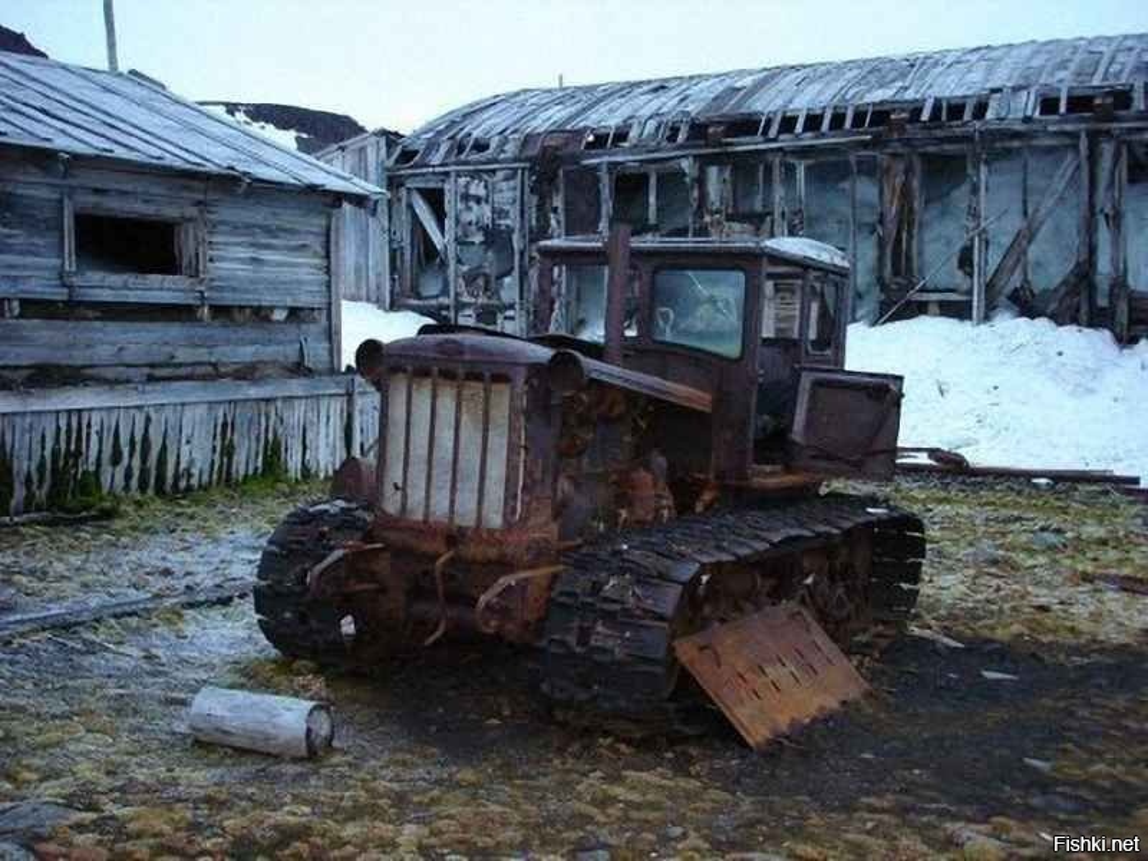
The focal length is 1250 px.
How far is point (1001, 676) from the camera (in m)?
7.059
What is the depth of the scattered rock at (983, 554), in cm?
1059.4
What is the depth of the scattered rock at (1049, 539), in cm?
1119.5
